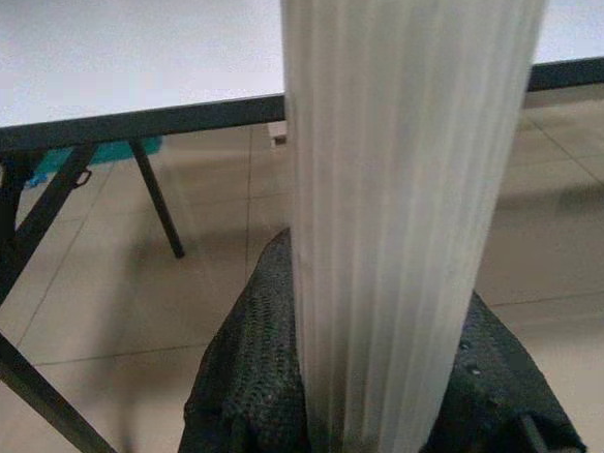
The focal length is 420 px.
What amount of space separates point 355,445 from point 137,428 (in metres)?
0.931

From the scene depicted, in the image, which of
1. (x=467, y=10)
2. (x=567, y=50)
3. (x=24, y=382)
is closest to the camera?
(x=467, y=10)

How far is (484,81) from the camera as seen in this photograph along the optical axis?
0.047m

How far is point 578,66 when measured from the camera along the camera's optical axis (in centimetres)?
27.9

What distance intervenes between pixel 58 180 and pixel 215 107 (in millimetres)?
549

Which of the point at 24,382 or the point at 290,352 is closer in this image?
the point at 290,352

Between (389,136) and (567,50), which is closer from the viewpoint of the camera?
(389,136)

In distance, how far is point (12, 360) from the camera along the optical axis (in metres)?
0.544

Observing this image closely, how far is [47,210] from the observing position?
656 millimetres

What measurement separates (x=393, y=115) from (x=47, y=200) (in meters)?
0.743

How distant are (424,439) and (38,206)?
72.6cm

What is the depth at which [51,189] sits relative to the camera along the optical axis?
68.0 cm

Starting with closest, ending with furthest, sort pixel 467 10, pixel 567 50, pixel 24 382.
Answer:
pixel 467 10
pixel 567 50
pixel 24 382

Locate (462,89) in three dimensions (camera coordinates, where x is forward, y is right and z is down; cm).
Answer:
(4.7, 1.8, -1.6)

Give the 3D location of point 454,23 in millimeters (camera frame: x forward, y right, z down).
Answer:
(43, 16, -21)

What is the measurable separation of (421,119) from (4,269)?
65.2 centimetres

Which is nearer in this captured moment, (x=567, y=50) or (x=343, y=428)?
(x=343, y=428)

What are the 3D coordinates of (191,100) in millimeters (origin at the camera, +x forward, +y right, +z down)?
(274, -73, -83)

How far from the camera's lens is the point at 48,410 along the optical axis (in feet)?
1.981

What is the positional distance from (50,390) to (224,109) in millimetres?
549

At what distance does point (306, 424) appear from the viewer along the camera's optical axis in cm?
6.1

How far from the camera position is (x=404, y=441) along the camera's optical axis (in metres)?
0.060

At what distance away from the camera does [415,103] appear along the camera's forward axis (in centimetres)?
4.8
